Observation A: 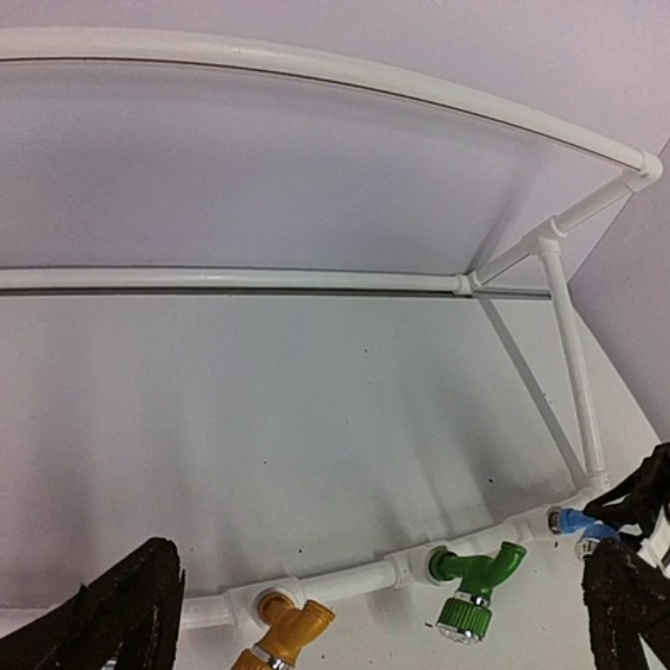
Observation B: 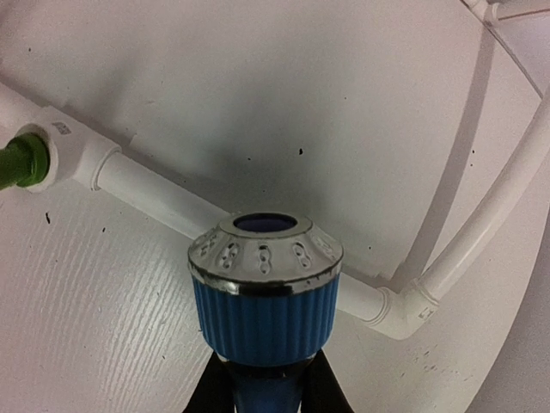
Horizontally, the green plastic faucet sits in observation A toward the right.
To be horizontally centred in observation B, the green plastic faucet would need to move right.
